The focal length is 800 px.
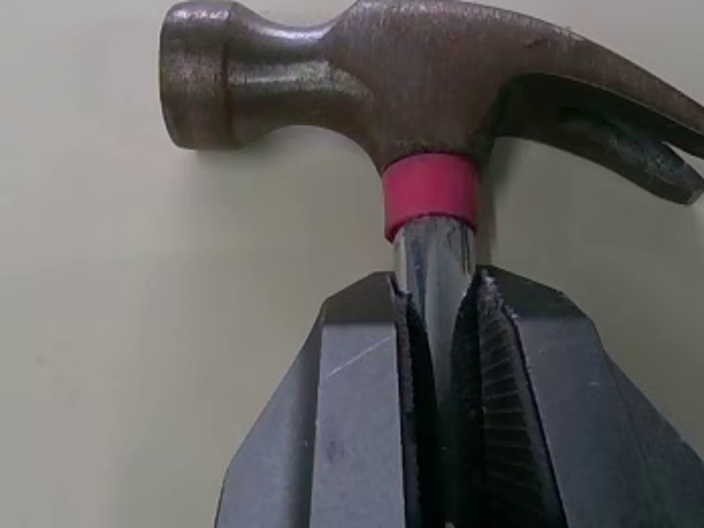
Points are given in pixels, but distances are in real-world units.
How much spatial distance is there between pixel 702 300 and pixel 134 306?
0.074 meters

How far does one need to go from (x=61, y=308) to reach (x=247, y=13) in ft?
0.156

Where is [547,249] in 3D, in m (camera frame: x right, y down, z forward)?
(0.026, -0.002, 0.106)

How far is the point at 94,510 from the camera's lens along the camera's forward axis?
0.304 ft

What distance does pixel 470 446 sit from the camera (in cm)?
8.3

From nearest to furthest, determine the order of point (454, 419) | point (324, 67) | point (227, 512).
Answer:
1. point (227, 512)
2. point (454, 419)
3. point (324, 67)

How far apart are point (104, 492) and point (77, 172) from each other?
0.045 meters

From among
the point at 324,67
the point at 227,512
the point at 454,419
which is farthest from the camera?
the point at 324,67

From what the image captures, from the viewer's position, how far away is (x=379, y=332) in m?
0.078

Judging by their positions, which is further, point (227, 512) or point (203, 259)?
point (203, 259)

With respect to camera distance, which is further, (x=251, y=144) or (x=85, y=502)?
(x=251, y=144)

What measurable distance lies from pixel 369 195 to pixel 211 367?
32mm

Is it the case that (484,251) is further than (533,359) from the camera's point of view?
Yes

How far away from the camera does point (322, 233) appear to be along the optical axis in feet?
0.354

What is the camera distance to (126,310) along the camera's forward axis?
0.339ft

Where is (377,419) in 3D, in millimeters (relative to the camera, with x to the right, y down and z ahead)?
(2, 13, 67)

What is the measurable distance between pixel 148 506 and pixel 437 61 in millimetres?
66

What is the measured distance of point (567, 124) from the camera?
10.9 centimetres

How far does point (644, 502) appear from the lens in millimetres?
61

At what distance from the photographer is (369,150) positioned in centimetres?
10.7

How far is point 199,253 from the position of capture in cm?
10.7

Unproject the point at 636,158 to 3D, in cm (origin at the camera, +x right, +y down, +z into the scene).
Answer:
(3.9, -1.4, 10.7)

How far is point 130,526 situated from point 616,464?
5.6 cm
